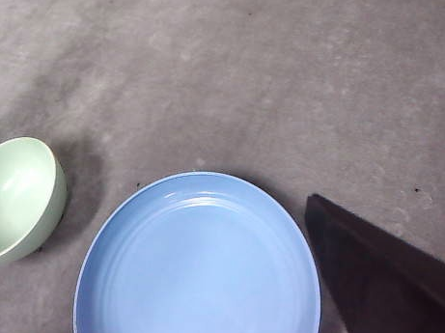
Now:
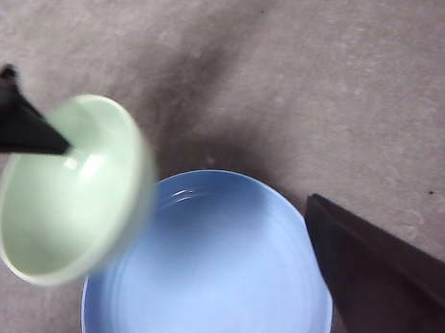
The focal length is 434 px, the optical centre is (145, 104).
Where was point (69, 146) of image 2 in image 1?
moved
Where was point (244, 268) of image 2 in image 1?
[234, 269]
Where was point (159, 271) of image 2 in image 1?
[151, 274]
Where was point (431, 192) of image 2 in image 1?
[416, 190]
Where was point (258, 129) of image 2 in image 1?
[247, 131]
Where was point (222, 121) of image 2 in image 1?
[211, 123]
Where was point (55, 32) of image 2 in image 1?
[46, 37]
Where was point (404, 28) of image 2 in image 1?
[389, 28]
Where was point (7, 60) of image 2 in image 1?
out of view
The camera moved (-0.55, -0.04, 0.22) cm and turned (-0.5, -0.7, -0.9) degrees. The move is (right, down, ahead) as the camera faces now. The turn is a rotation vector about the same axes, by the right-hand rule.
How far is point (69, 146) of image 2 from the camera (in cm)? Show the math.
In image 1: it moved, so can't triangulate
Estimated depth ~ 35.9 cm
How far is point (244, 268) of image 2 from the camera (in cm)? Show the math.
In image 1: (234, 269)
Lens distortion: small
Corrected for the turn = (234, 269) rotated by (0.5, 0.7, 0.9) degrees = (237, 267)
Parallax in x = 237 - 244 = -7 px, too small to triangulate
Estimated depth ~ 35.0 cm
